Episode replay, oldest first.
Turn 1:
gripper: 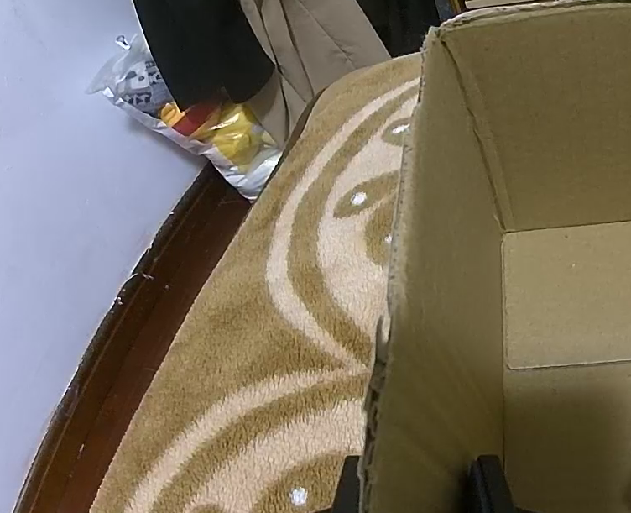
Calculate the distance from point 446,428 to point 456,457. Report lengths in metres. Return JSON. {"value_m": 0.009}
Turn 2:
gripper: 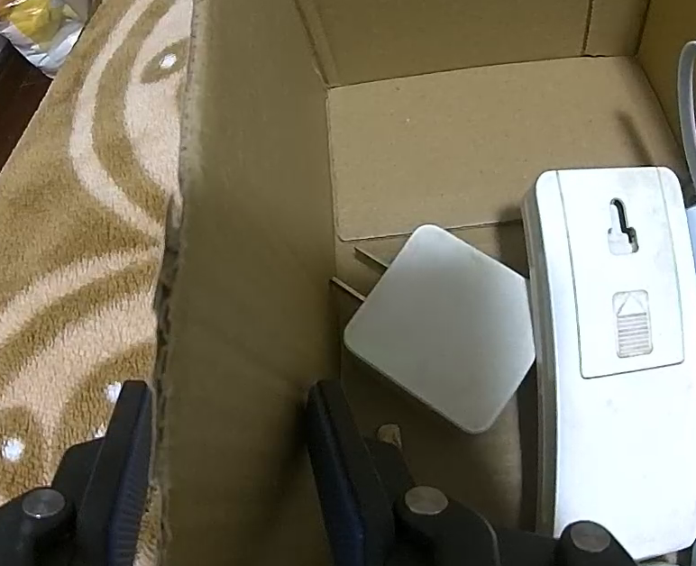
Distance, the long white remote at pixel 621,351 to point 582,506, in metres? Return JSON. {"value_m": 0.039}
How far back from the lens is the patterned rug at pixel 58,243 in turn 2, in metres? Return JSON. {"value_m": 0.238}
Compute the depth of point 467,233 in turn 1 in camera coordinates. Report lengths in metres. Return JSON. {"value_m": 0.153}
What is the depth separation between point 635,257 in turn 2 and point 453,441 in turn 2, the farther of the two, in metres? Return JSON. {"value_m": 0.021}
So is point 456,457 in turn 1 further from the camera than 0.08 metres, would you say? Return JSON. {"value": true}
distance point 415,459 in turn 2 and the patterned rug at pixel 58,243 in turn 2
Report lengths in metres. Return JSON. {"value_m": 0.191}
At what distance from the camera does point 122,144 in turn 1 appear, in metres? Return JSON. {"value_m": 1.035}
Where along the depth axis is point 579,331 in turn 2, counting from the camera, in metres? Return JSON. {"value_m": 0.134}
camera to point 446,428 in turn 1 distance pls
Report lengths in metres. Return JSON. {"value_m": 0.109}
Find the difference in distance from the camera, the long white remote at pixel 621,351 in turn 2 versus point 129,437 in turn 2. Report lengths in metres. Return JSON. {"value_m": 0.043}
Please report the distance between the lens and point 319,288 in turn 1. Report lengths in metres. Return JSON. {"value_m": 0.288}
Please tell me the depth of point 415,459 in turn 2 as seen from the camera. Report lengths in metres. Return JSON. {"value_m": 0.157}
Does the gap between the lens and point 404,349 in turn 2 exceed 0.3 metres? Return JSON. {"value": false}
